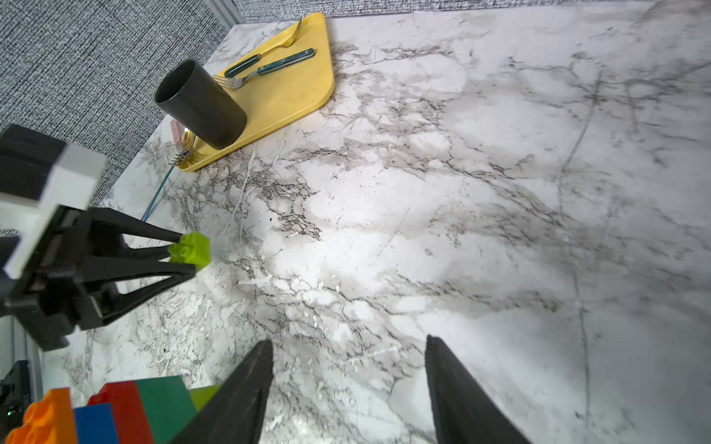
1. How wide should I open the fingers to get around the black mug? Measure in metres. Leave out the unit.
0.075
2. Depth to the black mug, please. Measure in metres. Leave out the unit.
0.339
